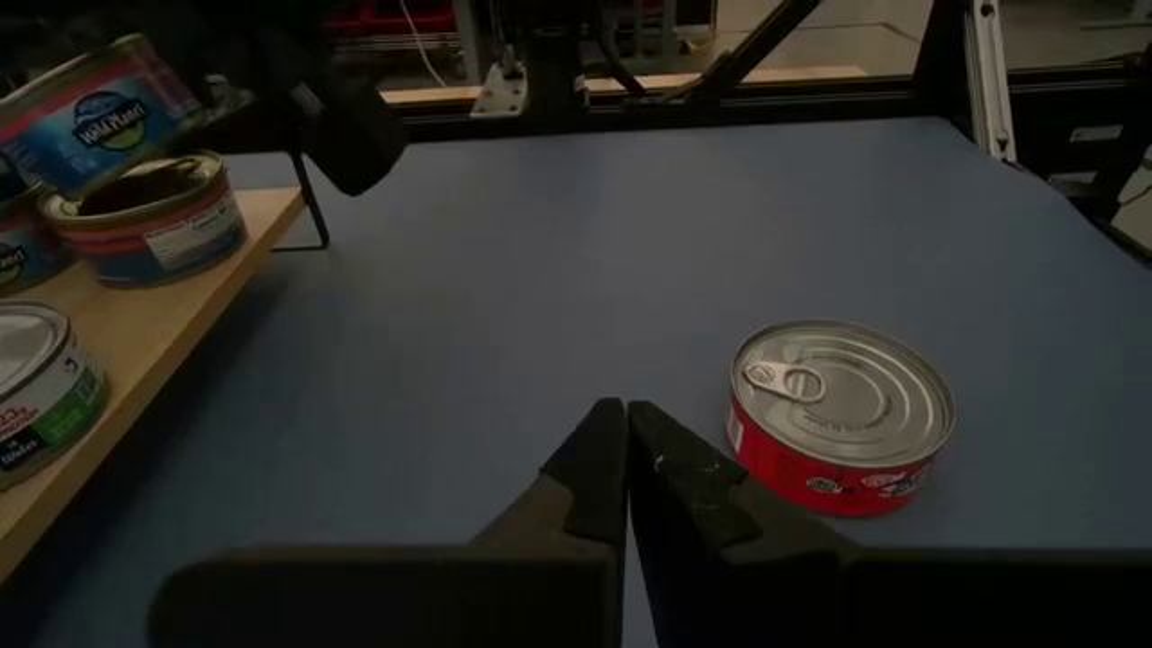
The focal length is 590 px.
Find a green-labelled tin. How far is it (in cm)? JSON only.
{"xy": [54, 386], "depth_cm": 21.1}
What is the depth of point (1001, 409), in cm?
26.7
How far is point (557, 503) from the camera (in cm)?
6.6
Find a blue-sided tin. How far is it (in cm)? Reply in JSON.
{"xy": [94, 119], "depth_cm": 25.2}
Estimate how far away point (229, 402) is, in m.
0.298
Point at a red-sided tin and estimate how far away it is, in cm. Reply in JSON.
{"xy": [841, 416], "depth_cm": 23.1}
